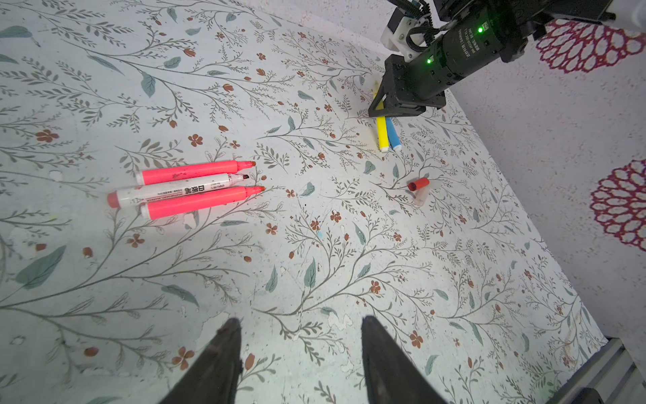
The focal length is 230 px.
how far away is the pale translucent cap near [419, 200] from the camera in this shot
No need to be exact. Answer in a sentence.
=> Seen from the camera, the pale translucent cap near [419, 200] lies at a depth of 39 centimetres.
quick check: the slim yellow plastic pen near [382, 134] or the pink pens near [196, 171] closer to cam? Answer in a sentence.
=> For the slim yellow plastic pen near [382, 134] versus the pink pens near [196, 171], closer to the camera is the pink pens.
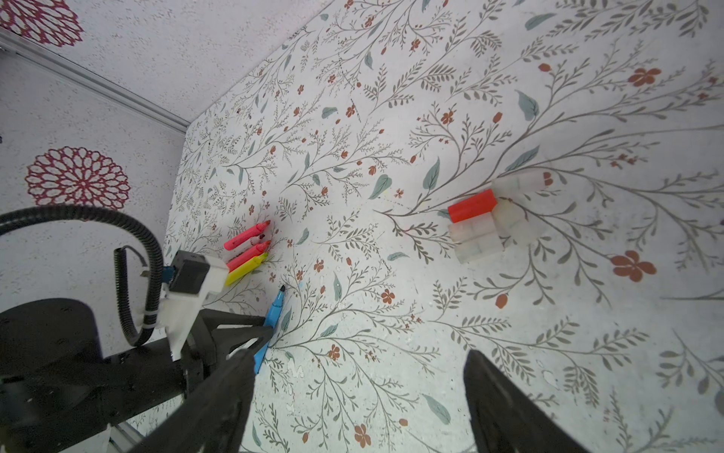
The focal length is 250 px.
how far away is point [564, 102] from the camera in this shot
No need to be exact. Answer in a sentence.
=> Seen from the camera, point [564, 102] lies at a depth of 20 centimetres.
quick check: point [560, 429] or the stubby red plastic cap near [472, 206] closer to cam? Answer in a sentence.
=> For point [560, 429] versus the stubby red plastic cap near [472, 206], closer to the camera is point [560, 429].
